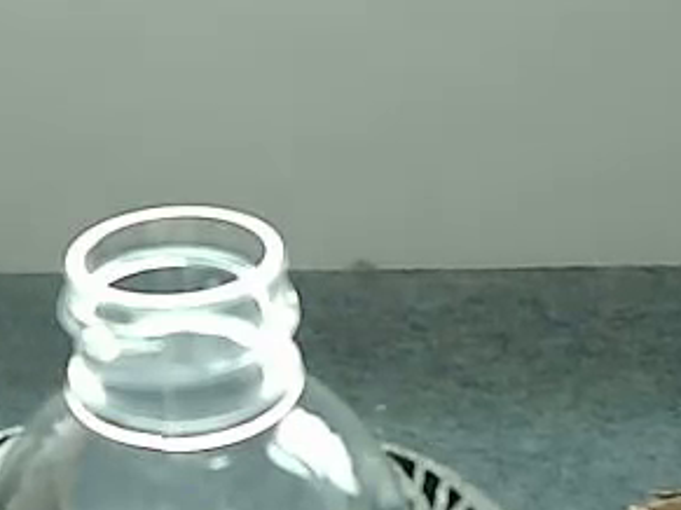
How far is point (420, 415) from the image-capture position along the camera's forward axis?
15.15 inches

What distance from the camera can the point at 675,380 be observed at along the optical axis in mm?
402

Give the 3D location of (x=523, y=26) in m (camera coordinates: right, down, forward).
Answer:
(0.073, -0.092, 0.439)

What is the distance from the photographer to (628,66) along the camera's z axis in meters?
0.44

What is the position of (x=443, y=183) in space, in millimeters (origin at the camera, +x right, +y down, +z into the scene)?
(44, -31, 470)

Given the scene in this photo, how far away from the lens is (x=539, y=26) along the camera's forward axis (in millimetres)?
438

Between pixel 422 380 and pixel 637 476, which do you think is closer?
pixel 637 476

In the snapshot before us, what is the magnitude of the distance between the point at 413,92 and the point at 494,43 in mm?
38

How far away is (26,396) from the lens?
404 mm

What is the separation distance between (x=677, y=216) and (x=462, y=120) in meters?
0.10

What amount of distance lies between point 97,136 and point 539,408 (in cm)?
22.5

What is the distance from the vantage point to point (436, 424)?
0.38 meters

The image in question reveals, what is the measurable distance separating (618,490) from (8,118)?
0.30m

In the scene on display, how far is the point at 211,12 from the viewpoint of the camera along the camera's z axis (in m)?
0.44

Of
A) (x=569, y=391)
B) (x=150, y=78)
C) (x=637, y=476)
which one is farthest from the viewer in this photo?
(x=150, y=78)

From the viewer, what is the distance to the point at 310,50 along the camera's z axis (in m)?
0.45

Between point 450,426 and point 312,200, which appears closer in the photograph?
point 450,426

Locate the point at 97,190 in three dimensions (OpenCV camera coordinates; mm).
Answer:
(-113, -30, 481)

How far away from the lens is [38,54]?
0.45 m

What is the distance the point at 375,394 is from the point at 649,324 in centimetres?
11.7

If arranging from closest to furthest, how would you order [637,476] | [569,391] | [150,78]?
[637,476] → [569,391] → [150,78]

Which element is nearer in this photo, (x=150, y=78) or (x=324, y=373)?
(x=324, y=373)

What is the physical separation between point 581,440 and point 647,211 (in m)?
0.14
